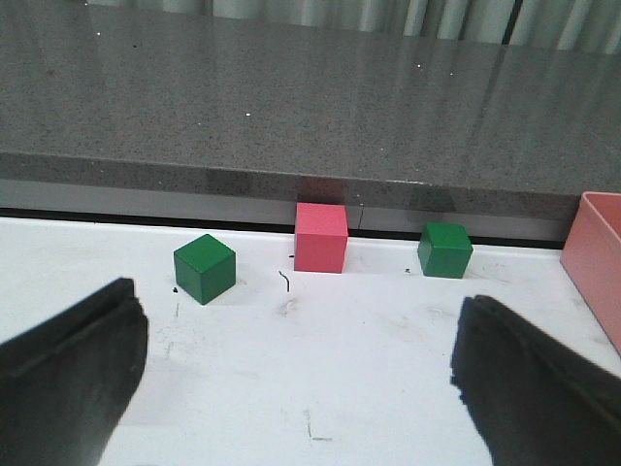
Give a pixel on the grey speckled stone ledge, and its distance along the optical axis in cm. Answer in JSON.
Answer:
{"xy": [291, 108], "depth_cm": 72.0}

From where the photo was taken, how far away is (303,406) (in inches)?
16.99

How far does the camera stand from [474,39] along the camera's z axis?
3.699 feet

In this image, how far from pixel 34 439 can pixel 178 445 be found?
367 millimetres

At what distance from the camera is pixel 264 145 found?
62.3 cm

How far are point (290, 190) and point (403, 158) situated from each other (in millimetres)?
157

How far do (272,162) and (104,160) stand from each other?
7.74 inches

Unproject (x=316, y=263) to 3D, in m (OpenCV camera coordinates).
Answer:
(0.007, 0.062, 0.566)

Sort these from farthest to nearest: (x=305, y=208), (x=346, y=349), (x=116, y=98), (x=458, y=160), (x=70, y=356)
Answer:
1. (x=116, y=98)
2. (x=458, y=160)
3. (x=305, y=208)
4. (x=346, y=349)
5. (x=70, y=356)

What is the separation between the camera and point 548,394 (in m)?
0.076

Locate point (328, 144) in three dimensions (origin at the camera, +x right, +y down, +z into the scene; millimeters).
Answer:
(23, -91, 642)

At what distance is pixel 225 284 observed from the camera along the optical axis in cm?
53.1

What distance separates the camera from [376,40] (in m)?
1.041

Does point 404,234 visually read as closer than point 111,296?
No

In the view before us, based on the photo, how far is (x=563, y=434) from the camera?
0.240ft

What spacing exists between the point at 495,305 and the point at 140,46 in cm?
90.5

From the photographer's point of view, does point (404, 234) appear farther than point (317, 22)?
No

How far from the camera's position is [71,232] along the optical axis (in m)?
0.592
